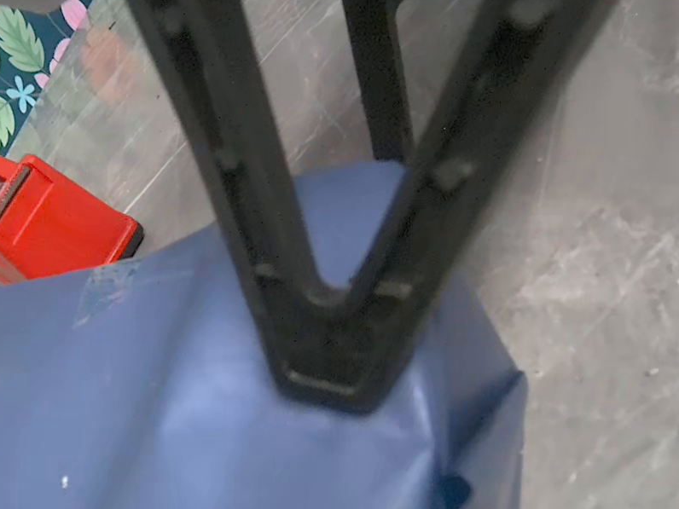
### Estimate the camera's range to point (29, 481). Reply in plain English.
10.9 cm or so.

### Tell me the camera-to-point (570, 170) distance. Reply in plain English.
It's about 18.6 cm away.

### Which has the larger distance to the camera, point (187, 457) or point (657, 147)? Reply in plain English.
Point (657, 147) lies farther out.

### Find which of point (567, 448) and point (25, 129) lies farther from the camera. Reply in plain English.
It would be point (25, 129).

